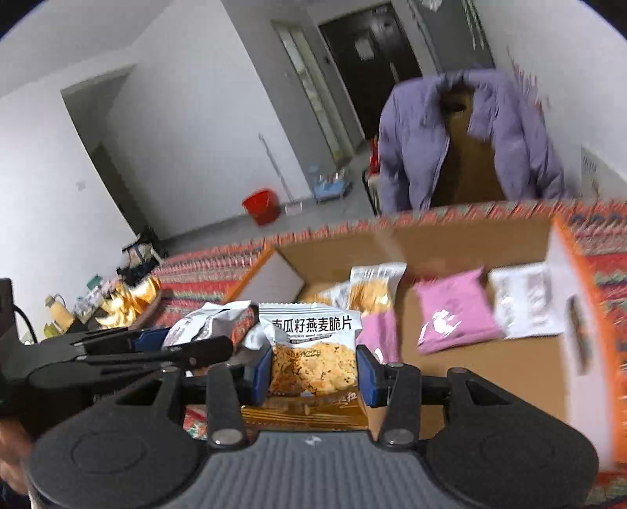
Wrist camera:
What's the distance to the spot at pixel x=423, y=87 from the camera position, in centimetres?

74.4

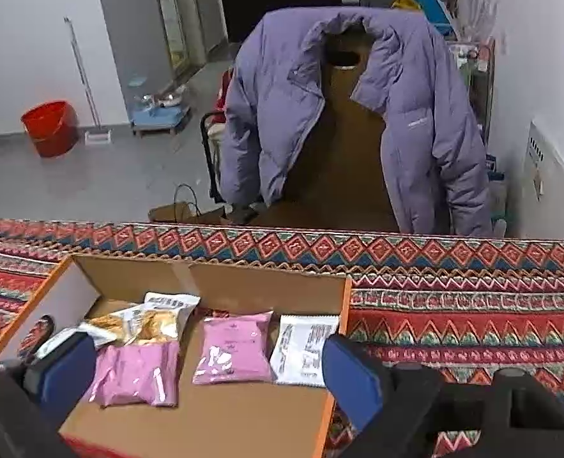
What's the distance to the spot at pixel x=477, y=414 from the camera position, in centimetres?

8.0

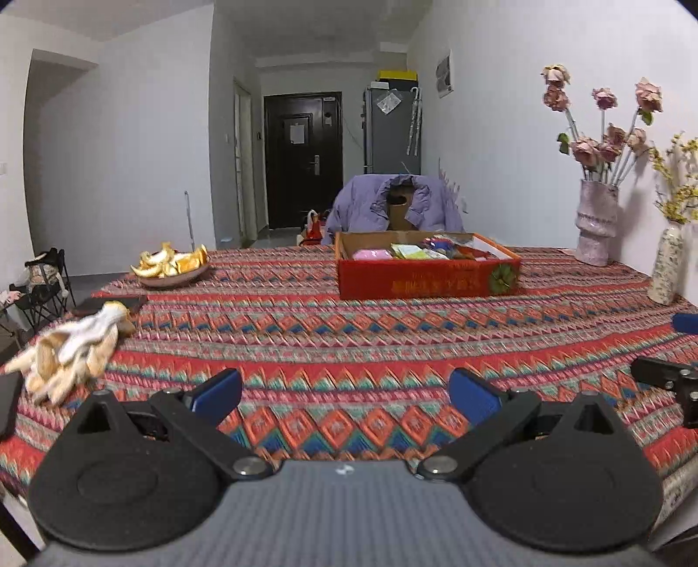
What's the distance to the spot at pixel x=305, y=314 from the camera position, in centimetres?

48.4

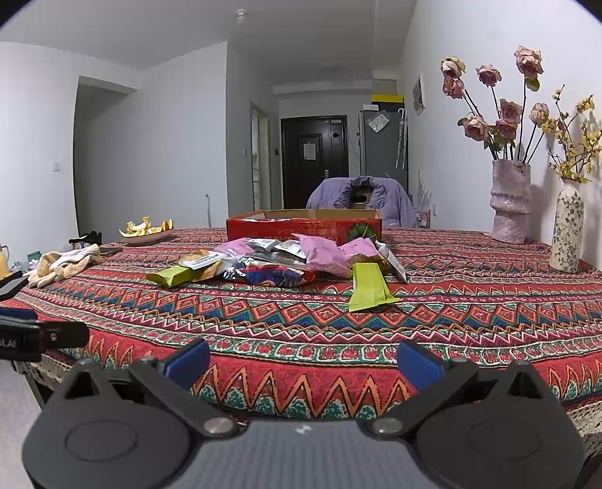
What's the distance to the spot at pixel x=484, y=267 from the camera position, in centimetres?

44.0

